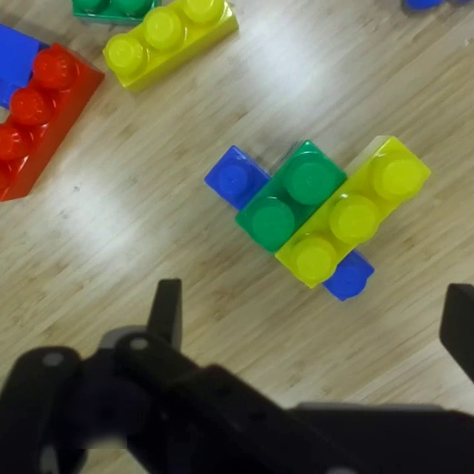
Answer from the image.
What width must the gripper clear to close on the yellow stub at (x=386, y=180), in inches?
Roughly 1.2 in.

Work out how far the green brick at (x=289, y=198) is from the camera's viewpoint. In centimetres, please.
Looks like 27.1 cm.

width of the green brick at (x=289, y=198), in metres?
Just about 0.030 m.

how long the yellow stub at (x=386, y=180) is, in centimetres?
I'd say 8.9 cm.

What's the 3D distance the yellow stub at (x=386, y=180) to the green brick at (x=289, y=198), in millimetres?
Somewhere around 52 mm.

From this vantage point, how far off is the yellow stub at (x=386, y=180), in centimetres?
Close to 25.1 cm.

